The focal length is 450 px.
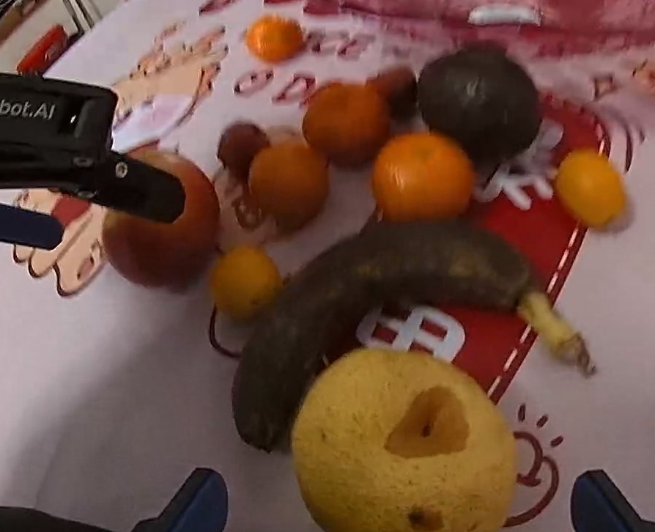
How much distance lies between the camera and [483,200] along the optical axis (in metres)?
0.206

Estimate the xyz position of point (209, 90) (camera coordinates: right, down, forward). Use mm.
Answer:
(-96, -140, 327)

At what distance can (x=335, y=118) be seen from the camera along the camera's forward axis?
0.214 m

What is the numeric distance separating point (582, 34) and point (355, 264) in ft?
0.477

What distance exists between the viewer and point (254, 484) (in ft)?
0.558

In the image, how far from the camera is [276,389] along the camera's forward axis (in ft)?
0.543

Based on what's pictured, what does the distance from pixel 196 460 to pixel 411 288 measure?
0.398ft

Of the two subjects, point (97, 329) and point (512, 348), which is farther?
point (97, 329)

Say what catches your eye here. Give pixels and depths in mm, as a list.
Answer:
- apple [163, 260]: 201 mm
- yellow pear [404, 462]: 106 mm
- blackened banana [367, 281]: 169 mm
- dark avocado [478, 95]: 181 mm

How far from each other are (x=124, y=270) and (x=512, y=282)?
0.587 feet

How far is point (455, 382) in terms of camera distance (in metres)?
0.126

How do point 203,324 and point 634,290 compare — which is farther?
point 203,324

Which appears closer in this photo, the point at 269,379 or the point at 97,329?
the point at 269,379

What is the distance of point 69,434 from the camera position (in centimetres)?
21.2

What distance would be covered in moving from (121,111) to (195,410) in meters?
0.298

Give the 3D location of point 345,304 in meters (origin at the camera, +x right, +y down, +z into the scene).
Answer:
(0.007, 0.015, 0.170)

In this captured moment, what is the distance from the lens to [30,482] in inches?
8.15

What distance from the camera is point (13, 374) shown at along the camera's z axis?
0.252 meters
